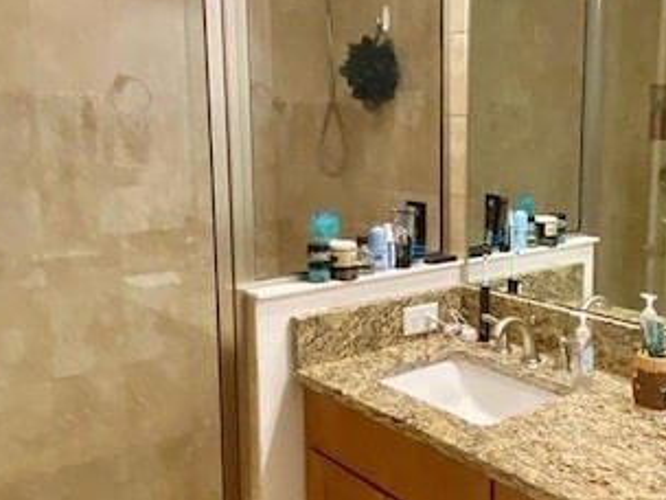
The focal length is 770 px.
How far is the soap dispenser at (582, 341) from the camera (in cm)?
172.9
